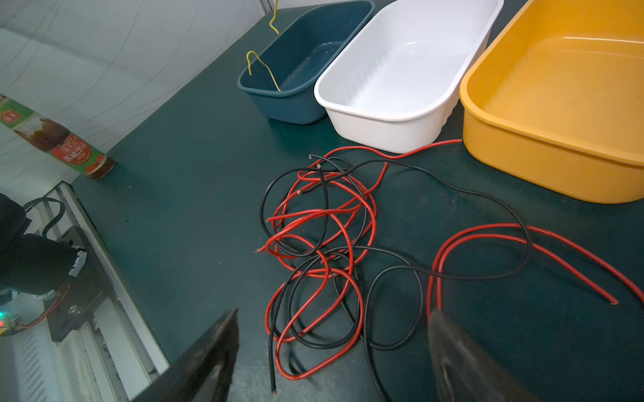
[request] Pixel x=432, y=101 — depth? A rough figure will do.
[reply] 300mm
[request] Which has the larger distance to the camera, the bench seen at x=181, y=195 or pixel x=177, y=294?
[reply] the bench seen at x=181, y=195
[request] Relative to the camera, is pixel x=370, y=366 farther off than pixel x=510, y=174?
[reply] nope
[request] What's the 3D distance the bench seen at x=181, y=195 to pixel x=292, y=361? A rough figure will do.
[reply] 295mm
[request] How much larger is the depth of pixel x=292, y=361 than that of pixel x=415, y=389? A rough figure will do.
[reply] 31mm
